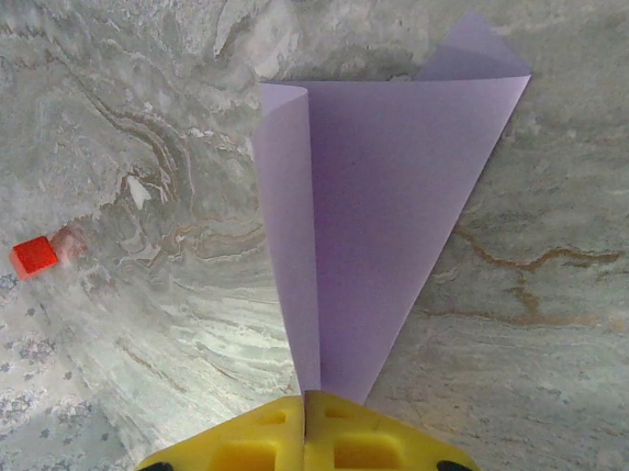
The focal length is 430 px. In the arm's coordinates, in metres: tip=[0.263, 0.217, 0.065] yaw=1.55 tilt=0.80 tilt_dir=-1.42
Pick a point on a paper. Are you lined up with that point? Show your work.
Paper: at (370, 167)
Going straight down, the gripper lands at: (429, 306)
Offset right in the picture ≈ -0.020 m
Offset up in the picture ≈ 0.040 m
Picture right, in the arm's axes = (cos(yaw), sin(yaw)) = (cos(1.55), sin(1.55)) = (0.021, 1.000)
Picture up, in the arm's axes = (-sin(yaw), cos(yaw)) = (-1.000, 0.021)
Move = offset right × picture right + offset up × picture up = -0.020 × (0.021, 1.000) + 0.040 × (-1.000, 0.021) = (-0.040, -0.019) m
Goal = tip + move = (0.263, 0.217) + (-0.040, -0.019) = (0.223, 0.198) m
Distance to move = √((-0.040)² + (-0.019)²) = 0.044 m
Lined up (within 0.02 m)? 0.044 ≥ 0.02, so no
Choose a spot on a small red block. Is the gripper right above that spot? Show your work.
Small red block: at (33, 257)
Going straight down, the gripper lands at: (429, 306)
Offset right in the picture ≈ -0.387 m
Offset up in the picture ≈ -0.138 m, after correcting for the viewing angle (in raw pixels, the point is above the landing spot)
Picture right, in the arm's axes = (cos(yaw), sin(yaw)) = (cos(1.55), sin(1.55)) = (0.021, 1.000)
Picture up, in the arm's axes = (-sin(yaw), cos(yaw)) = (-1.000, 0.021)
Move = offset right × picture right + offset up × picture up = -0.387 × (0.021, 1.000) + (-0.138) × (-1.000, 0.021) = (0.130, -0.390) m
Goal = tip + move = (0.263, 0.217) + (0.130, -0.390) = (0.393, -0.173) m
Distance to move = √(0.130² + (-0.390)²) = 0.411 m
Lined up (within 0.02 m)? 0.411 ≥ 0.02, so no
